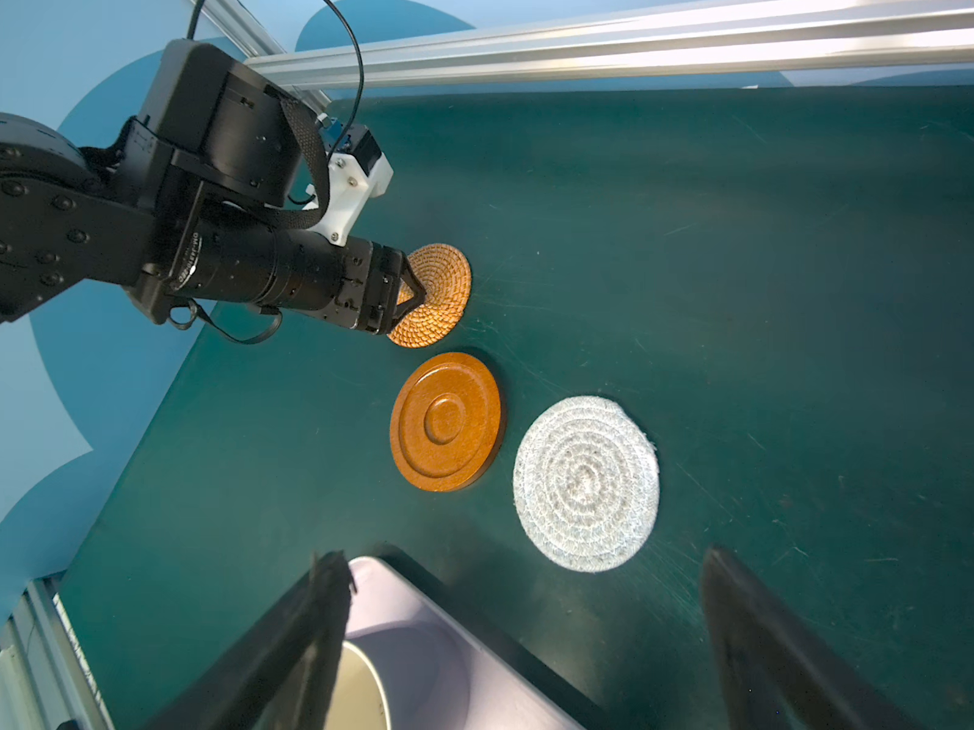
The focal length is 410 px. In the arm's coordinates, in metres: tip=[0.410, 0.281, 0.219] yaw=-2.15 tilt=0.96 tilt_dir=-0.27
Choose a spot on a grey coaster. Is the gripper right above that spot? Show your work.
Grey coaster: pixel (587, 466)
Spot straight below the gripper: (637, 552)
Offset right in the picture: about -0.027 m
Offset up in the picture: about 0.052 m
Picture right, in the arm's axes = (cos(yaw), sin(yaw)) = (cos(-2.15), sin(-2.15)) = (-0.547, -0.837)
Picture up, in the arm's axes = (-sin(yaw), cos(yaw)) = (0.837, -0.547)
Move = offset right * picture right + offset up * picture up = -0.027 * (-0.547, -0.837) + 0.052 * (0.837, -0.547) = (0.058, -0.006) m
Goal = tip + move = (0.410, 0.281) + (0.058, -0.006) = (0.468, 0.275) m
Distance to move = sqrt(0.058^2 + (-0.006)^2) = 0.058 m
Lined up (within 0.02 m)? 0.058 >= 0.02, so no
